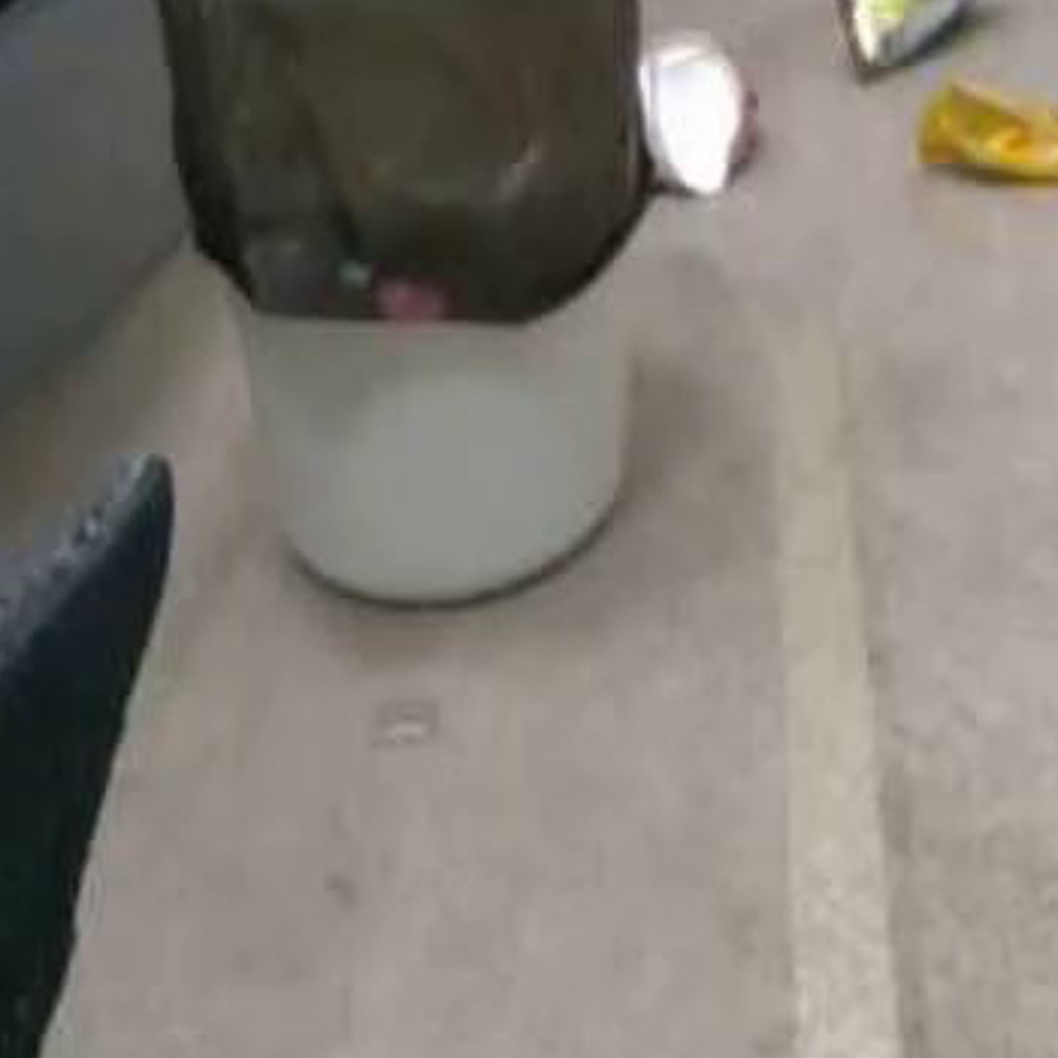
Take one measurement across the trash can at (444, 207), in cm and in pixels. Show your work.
Real size ≈ 22.1 cm
Edges: (191, 215), (644, 202)
Apparent size = √((644 − 191)² + (215 − 202)²) = 453 px
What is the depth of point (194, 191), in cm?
69.3
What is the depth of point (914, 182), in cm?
111.1
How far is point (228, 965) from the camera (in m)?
0.587
